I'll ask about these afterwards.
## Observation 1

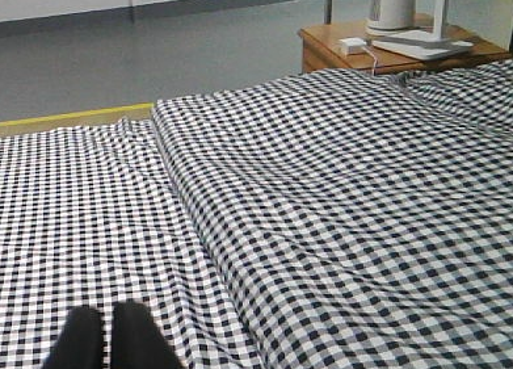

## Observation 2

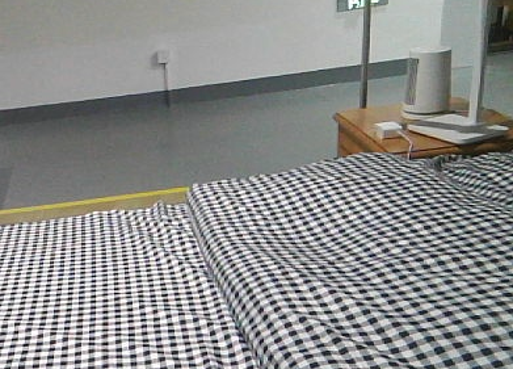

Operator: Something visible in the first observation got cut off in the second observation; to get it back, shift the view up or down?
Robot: down
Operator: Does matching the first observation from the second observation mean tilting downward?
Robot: yes
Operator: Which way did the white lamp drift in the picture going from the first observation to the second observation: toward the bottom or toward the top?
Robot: toward the bottom
